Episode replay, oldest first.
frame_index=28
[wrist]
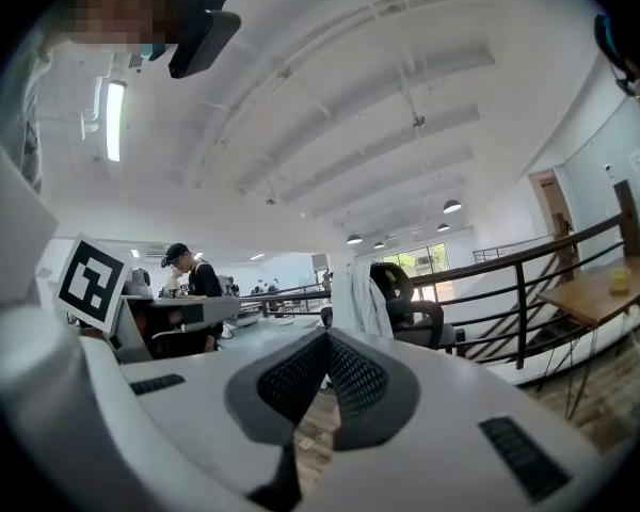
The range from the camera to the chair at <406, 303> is 0.50m.
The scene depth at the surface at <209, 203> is 3.34m.
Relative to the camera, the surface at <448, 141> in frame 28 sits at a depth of 2.45m.
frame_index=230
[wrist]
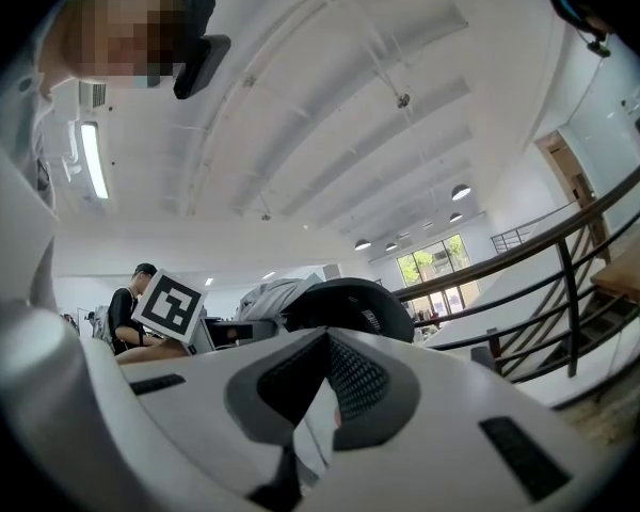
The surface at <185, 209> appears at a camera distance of 2.84m.
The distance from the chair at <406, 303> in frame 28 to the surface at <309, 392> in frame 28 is 0.52m.
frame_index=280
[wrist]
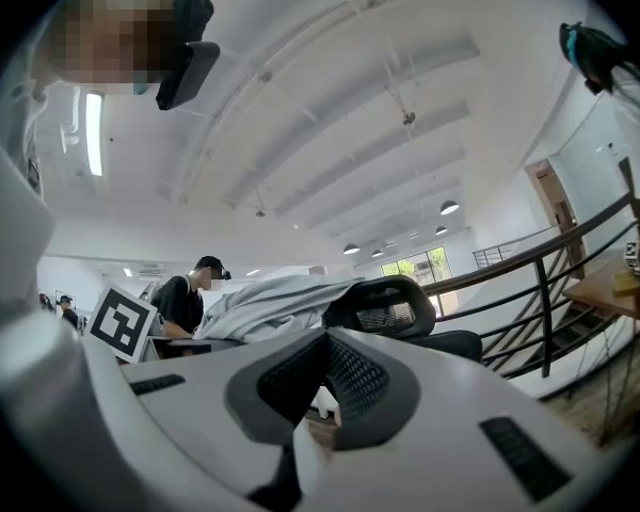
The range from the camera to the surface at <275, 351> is 0.08m.
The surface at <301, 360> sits 0.08m from the camera.
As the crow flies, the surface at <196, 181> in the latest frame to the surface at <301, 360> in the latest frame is 3.61m.
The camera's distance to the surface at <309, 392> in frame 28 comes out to 0.08m.
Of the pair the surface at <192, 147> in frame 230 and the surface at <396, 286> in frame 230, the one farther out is the surface at <396, 286> in frame 230.
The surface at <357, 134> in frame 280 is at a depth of 2.47m.
